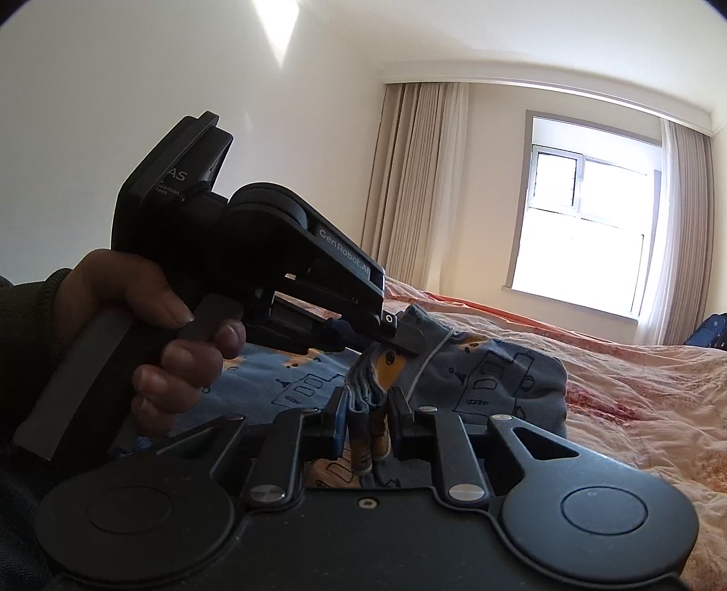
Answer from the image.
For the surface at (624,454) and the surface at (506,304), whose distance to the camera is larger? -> surface at (506,304)
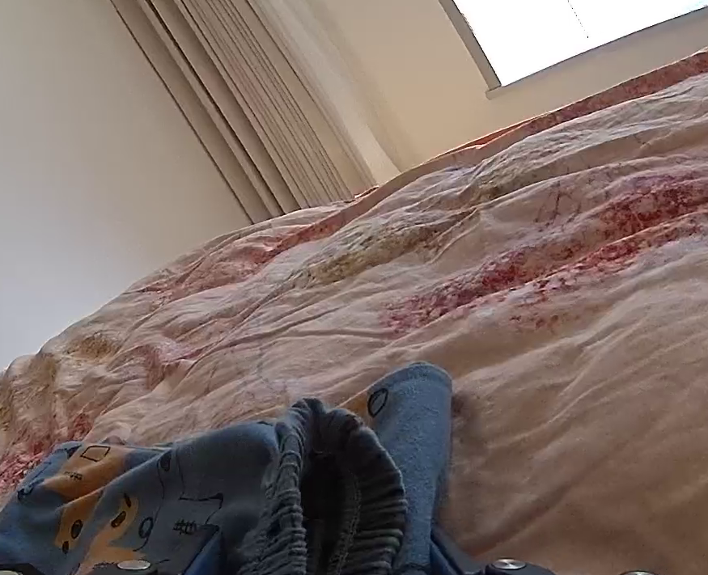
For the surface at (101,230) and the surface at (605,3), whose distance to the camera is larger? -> surface at (605,3)
